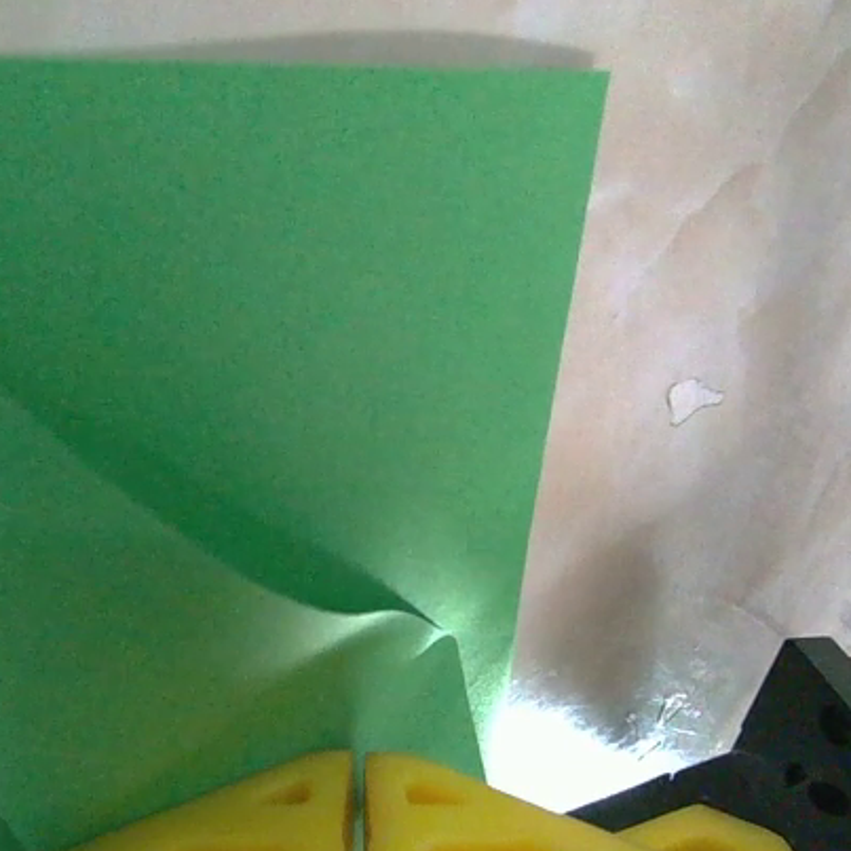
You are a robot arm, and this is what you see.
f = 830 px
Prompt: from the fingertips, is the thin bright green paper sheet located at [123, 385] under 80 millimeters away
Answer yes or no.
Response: Yes

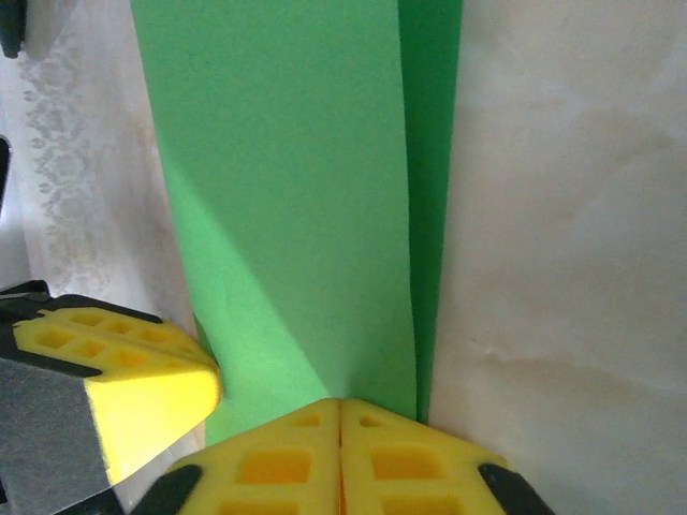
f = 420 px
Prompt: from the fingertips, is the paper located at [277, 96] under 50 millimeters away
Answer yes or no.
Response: No

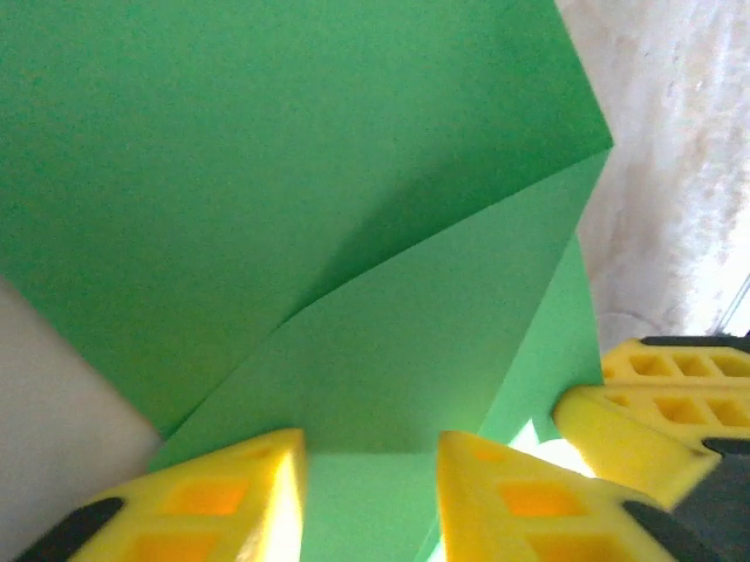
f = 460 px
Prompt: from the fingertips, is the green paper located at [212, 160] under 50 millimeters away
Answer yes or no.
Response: No

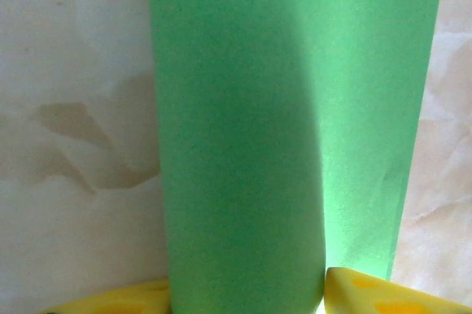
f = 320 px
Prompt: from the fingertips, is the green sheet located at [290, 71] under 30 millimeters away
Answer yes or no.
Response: No

